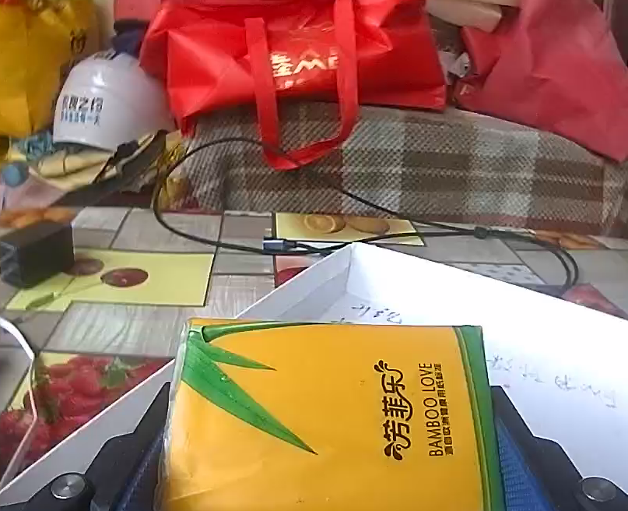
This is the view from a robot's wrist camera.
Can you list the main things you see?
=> Yellow pack, white open box, black cable, red bags, white helmet, patterned tablecloth
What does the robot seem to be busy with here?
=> Moving a yellow pack over a white box
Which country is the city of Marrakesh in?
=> Morocco
what depth is the yellow tissue pack seen at (330, 430) at
=> Roughly 3.6 inches
Give an estimate of the distance between the white tray seen at (610, 360) and point (193, 86).
=> Roughly 21.5 inches
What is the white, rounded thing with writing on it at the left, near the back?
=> It looks like a white hard hat.
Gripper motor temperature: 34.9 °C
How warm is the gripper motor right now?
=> 34.9 °C
